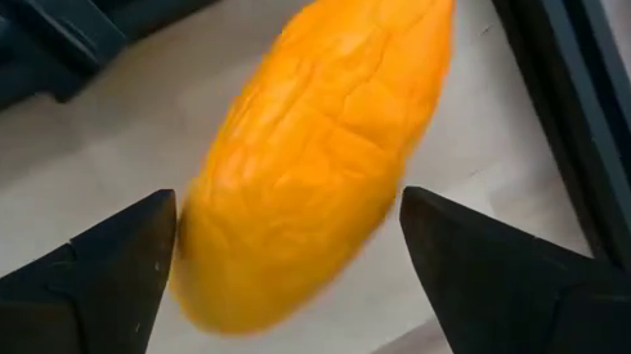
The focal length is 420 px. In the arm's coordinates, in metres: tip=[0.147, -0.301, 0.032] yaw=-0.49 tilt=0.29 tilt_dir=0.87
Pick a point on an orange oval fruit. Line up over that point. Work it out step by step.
Orange oval fruit: pixel (314, 155)
Spot straight below the gripper: (299, 210)
Gap right in the picture ≈ 0.002 m
Gap up in the picture ≈ 0.016 m
Picture right, in the arm's axes = (cos(yaw), sin(yaw)) = (cos(-0.49), sin(-0.49)) = (0.882, -0.471)
Picture up, in the arm's axes = (-sin(yaw), cos(yaw)) = (0.471, 0.882)
Move = gap right · picture right + gap up · picture up = 0.002 · (0.882, -0.471) + 0.016 · (0.471, 0.882) = (0.009, 0.013) m
Goal = tip + move = (0.147, -0.301) + (0.009, 0.013) = (0.156, -0.288) m
Distance to move = √(0.009² + 0.013²) = 0.016 m
Already lined up (within 0.02 m)? 0.016 < 0.02, so yes
